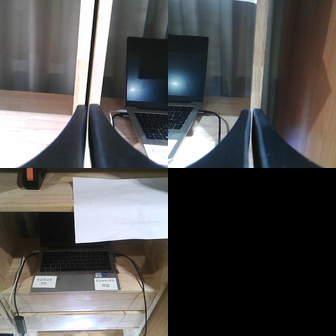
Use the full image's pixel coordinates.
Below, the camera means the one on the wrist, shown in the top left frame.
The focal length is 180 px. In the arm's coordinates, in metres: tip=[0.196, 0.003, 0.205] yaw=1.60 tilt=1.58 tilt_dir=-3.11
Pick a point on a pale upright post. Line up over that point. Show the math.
Pale upright post: pixel (88, 46)
Spot straight below the gripper: (84, 148)
Gap right in the image ≈ 0.002 m
Gap up in the image ≈ 0.160 m
Image right, in the arm's axes = (cos(yaw), sin(yaw)) = (cos(1.60), sin(1.60)) = (-0.029, 1.000)
Image up, in the arm's axes = (-sin(yaw), cos(yaw)) = (-1.000, -0.029)
Move = gap right * image right + gap up * image up = 0.002 * (-0.029, 1.000) + 0.160 * (-1.000, -0.029) = (-0.160, -0.003) m
New position = tip + move = (0.196, 0.003) + (-0.160, -0.003) = (0.036, 0.000) m
Length of the move = sqrt((-0.160)^2 + (-0.003)^2) = 0.160 m
Lined up to begin with (within 0.02 m)? 0.160 >= 0.02, so no
